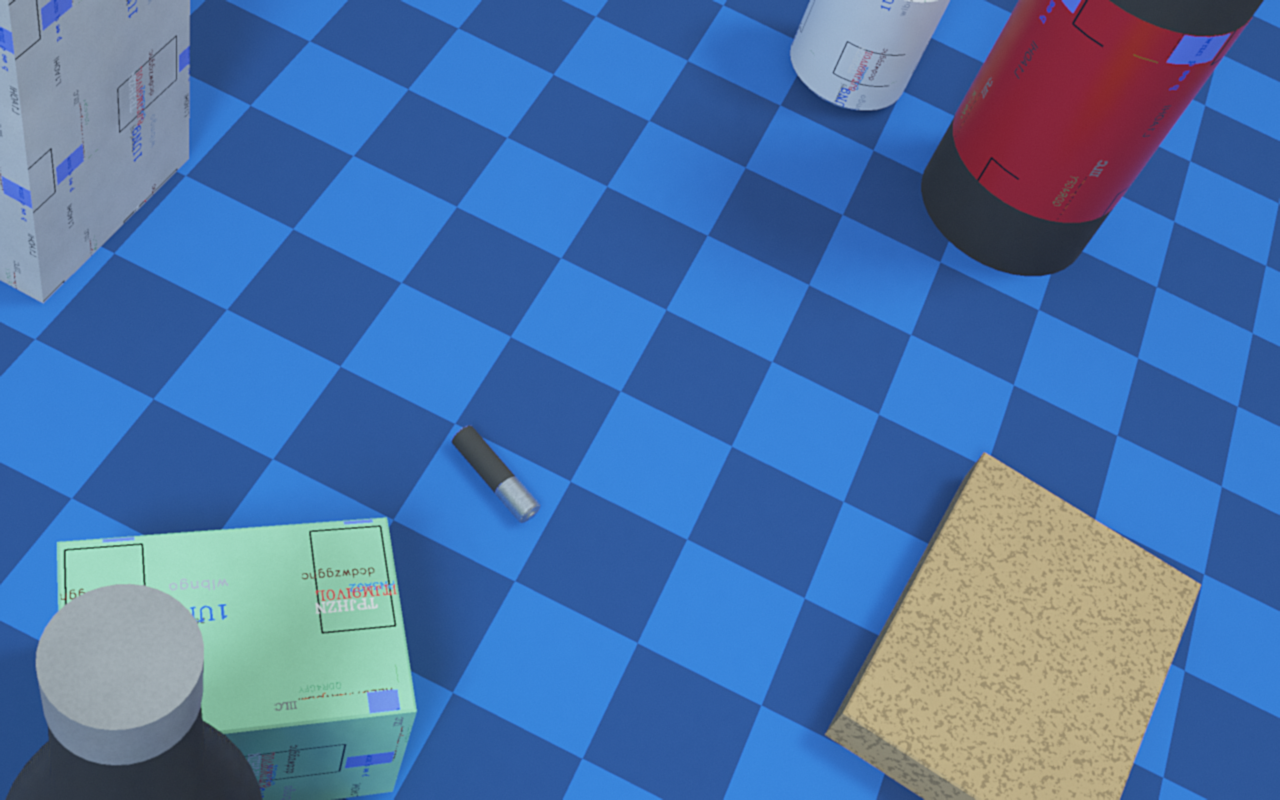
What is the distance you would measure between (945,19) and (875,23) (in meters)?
0.13

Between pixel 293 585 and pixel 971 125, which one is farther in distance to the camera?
pixel 971 125

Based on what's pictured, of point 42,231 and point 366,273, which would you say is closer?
point 42,231

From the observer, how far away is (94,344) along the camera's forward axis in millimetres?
596

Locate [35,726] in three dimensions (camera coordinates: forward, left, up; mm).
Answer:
(507, 200, -108)

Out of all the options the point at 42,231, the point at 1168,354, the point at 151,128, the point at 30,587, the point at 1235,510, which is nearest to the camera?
the point at 30,587

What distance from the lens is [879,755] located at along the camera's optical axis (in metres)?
0.56

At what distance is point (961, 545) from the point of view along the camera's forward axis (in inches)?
24.14

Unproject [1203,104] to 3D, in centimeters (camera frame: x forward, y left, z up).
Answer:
(85.5, -31.4, 16.5)

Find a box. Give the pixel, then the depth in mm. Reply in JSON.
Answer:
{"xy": [1017, 652], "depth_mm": 590}

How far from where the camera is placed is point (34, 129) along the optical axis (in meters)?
0.53

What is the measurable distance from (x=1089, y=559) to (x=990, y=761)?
0.355ft

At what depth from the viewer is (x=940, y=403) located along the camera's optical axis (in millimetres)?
682

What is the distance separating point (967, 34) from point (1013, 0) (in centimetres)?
5.0

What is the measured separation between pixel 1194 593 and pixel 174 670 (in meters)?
0.46

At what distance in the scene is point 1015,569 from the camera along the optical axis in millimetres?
613

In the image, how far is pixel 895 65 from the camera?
0.75 m

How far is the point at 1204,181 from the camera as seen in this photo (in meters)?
0.82
